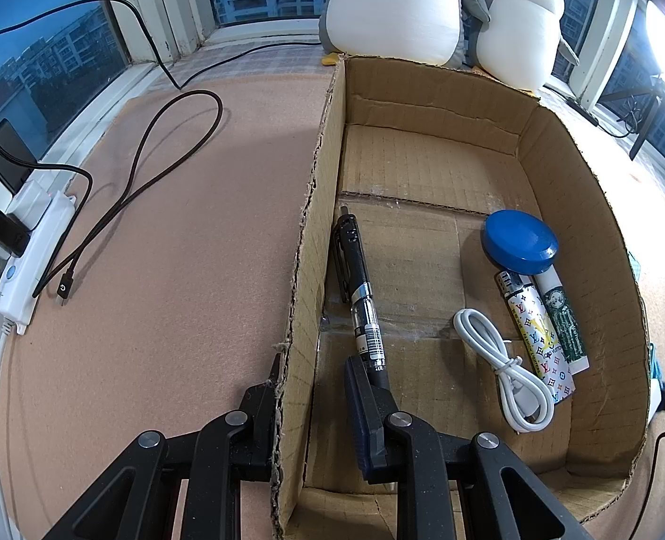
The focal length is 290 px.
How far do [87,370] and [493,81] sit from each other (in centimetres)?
34.9

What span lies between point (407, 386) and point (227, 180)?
176 mm

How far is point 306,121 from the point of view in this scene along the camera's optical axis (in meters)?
0.224

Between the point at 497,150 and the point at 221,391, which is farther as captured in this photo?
the point at 497,150

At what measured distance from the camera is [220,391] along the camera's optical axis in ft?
0.425

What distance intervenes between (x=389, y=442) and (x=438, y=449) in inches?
0.58

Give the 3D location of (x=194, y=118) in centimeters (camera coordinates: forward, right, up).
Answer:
(23.4, -13.2, 15.1)

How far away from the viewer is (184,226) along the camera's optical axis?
0.572 feet

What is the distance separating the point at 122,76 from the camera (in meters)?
0.280

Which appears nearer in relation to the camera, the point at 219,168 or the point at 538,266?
the point at 538,266

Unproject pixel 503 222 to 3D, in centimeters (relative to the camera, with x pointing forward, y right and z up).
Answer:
(15.4, 10.4, 3.0)

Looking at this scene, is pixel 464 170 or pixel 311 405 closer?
pixel 311 405

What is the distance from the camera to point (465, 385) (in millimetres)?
127

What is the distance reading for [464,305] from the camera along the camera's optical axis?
0.147 metres

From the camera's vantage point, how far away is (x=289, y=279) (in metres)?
0.158

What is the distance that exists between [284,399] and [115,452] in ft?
0.442

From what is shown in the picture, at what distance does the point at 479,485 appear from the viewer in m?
0.052
